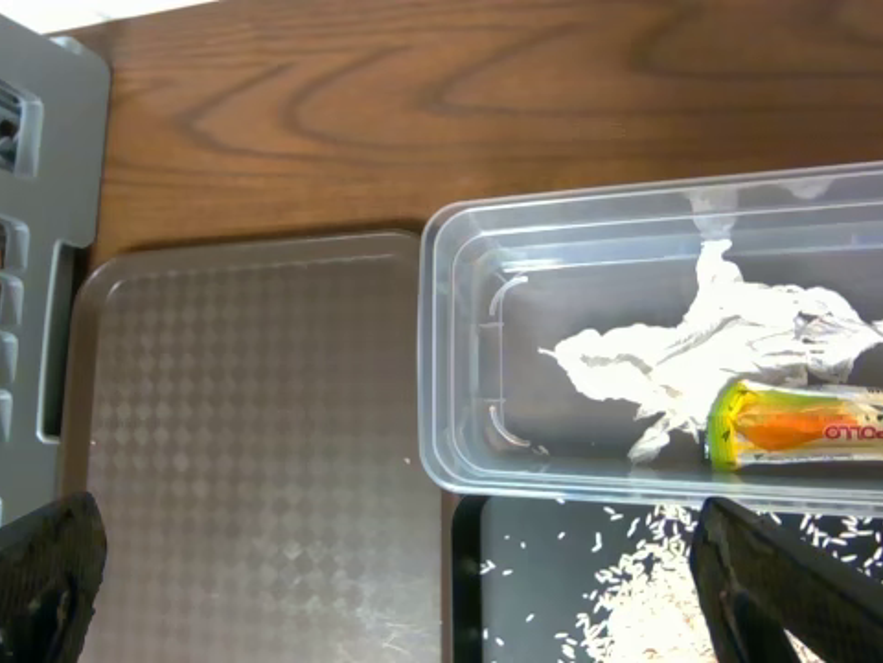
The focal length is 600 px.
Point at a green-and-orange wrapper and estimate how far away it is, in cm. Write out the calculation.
Position in the image: (777, 424)
Edge pixels: (845, 387), (845, 461)
Apparent size = 461 - 387 = 74 px
Physical size ≈ 3.5 cm
Depth = focal length · physical size / apparent size = 600 · 3.5 / 74 = 28.4 cm
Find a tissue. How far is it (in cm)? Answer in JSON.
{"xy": [760, 332], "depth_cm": 29.6}
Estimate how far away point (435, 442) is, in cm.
26.5
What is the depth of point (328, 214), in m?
0.416
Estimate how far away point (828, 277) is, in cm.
31.4
